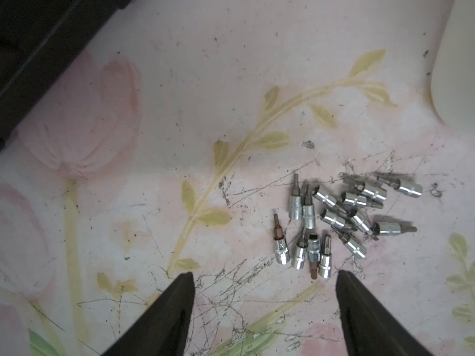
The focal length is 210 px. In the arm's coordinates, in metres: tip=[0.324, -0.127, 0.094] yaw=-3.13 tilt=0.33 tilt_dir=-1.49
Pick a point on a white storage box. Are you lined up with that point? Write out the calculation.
White storage box: pixel (471, 69)
Spot straight below the gripper: (267, 218)
Error right in the image ≈ 0.112 m
Error up in the image ≈ 0.097 m
Image right, in the arm's axes = (cos(yaw), sin(yaw)) = (cos(-3.13), sin(-3.13)) = (-1.000, -0.012)
Image up, in the arm's axes = (-sin(yaw), cos(yaw)) = (0.012, -1.000)
Move = error right × image right + error up × image up = 0.112 × (-1.000, -0.012) + 0.097 × (0.012, -1.000) = (-0.111, -0.098) m
Goal = tip + move = (0.324, -0.127) + (-0.111, -0.098) = (0.213, -0.225) m
Length of the move = √((-0.111)² + (-0.098)²) = 0.148 m
Lined up (within 0.02 m)? 0.148 ≥ 0.02, so no
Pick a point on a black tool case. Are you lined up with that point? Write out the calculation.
Black tool case: pixel (23, 53)
Spot straight below the gripper: (267, 218)
Error right in the image ≈ -0.142 m
Error up in the image ≈ 0.111 m
Image right, in the arm's axes = (cos(yaw), sin(yaw)) = (cos(-3.13), sin(-3.13)) = (-1.000, -0.012)
Image up, in the arm's axes = (-sin(yaw), cos(yaw)) = (0.012, -1.000)
Move = error right × image right + error up × image up = -0.142 × (-1.000, -0.012) + 0.111 × (0.012, -1.000) = (0.143, -0.109) m
Goal = tip + move = (0.324, -0.127) + (0.143, -0.109) = (0.467, -0.236) m
Length of the move = √(0.143² + (-0.109)²) = 0.180 m
Lined up (within 0.02 m)? 0.180 ≥ 0.02, so no
